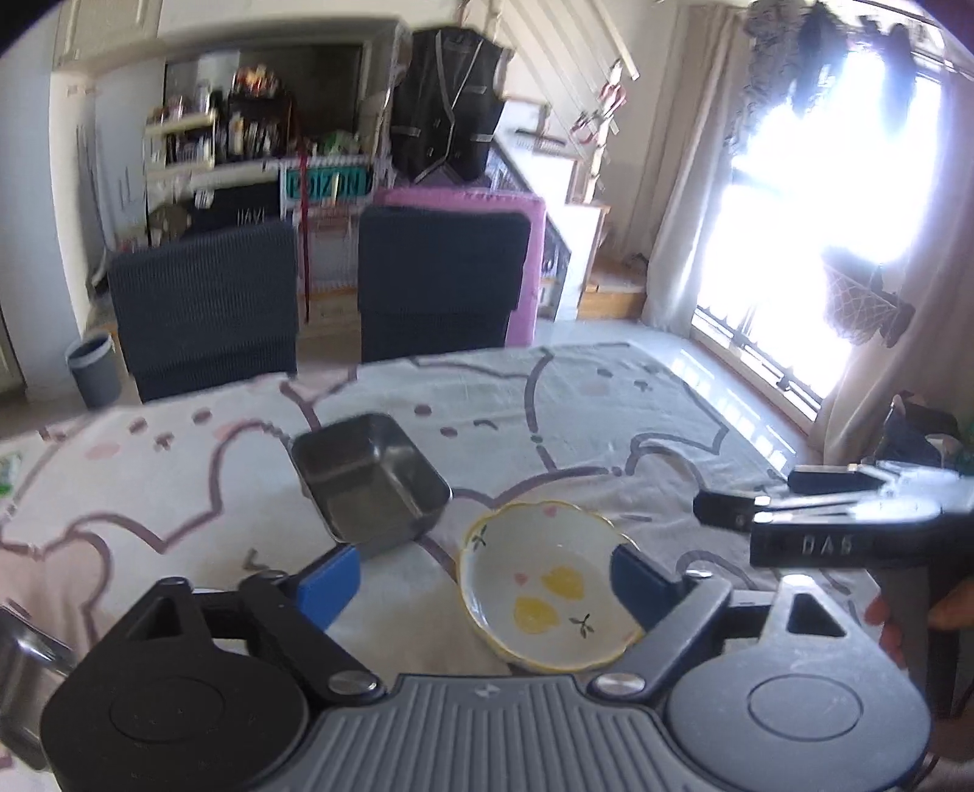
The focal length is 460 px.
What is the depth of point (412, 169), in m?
1.580
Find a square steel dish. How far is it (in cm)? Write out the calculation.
Position in the image: (377, 493)
Edge pixels: (318, 509), (420, 452)
Apparent span = √((420 − 318)² + (509 − 452)²) = 117 px
Actual span ≈ 10.6 cm
Distance from the camera = focal length × actual span / apparent span = 460 × 10.6 / 117 = 41.7 cm
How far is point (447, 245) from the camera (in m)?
0.917
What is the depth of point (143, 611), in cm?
7.0
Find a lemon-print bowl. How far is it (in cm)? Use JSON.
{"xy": [536, 590], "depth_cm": 35.3}
